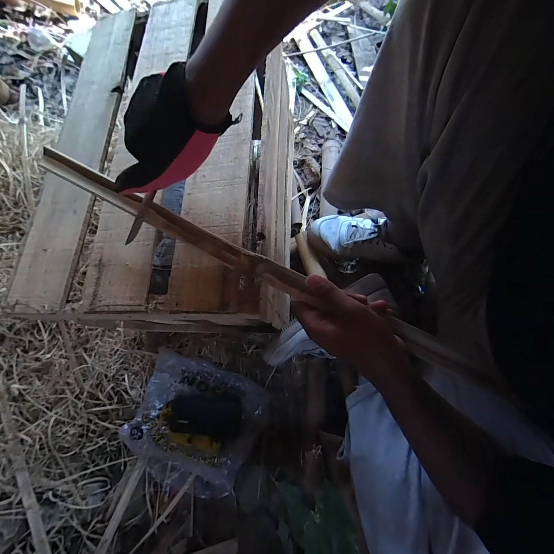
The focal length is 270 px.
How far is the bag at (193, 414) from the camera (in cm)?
60.1
